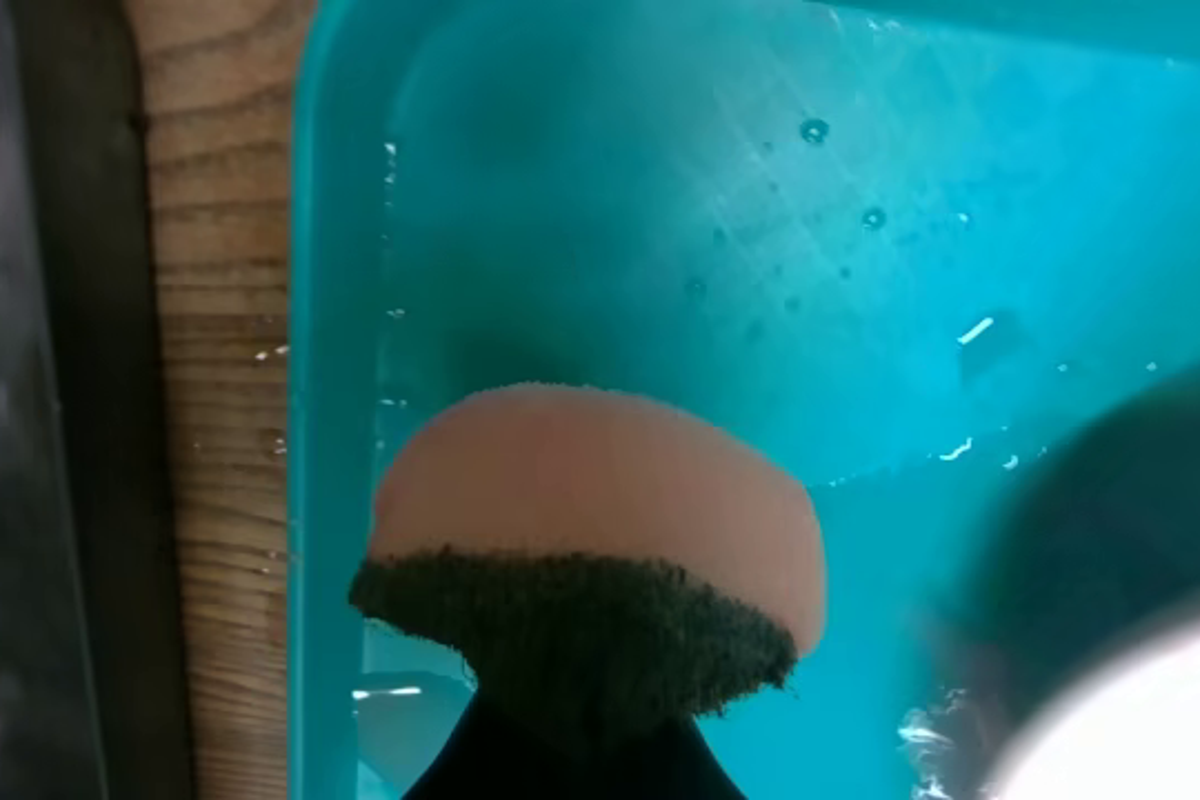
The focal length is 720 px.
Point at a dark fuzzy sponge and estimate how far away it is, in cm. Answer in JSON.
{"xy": [607, 647], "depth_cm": 6.3}
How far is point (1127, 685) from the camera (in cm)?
16.1
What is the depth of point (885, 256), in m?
0.149
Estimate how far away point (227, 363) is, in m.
0.165
